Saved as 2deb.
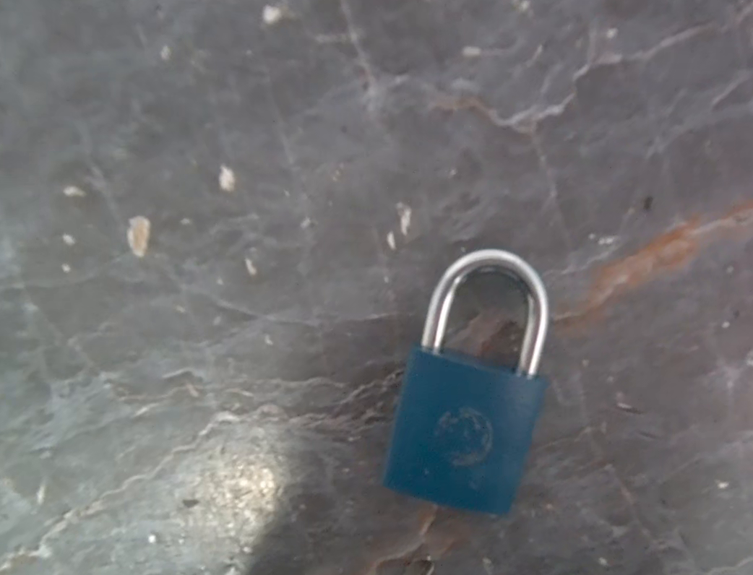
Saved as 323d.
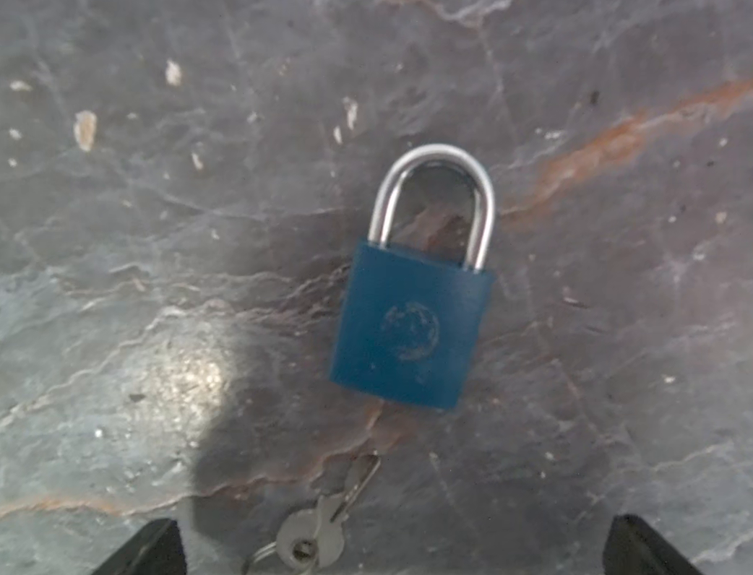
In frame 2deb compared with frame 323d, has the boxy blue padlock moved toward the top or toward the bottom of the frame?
toward the bottom
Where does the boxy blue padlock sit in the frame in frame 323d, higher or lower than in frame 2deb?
higher
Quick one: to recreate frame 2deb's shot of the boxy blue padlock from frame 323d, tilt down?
no
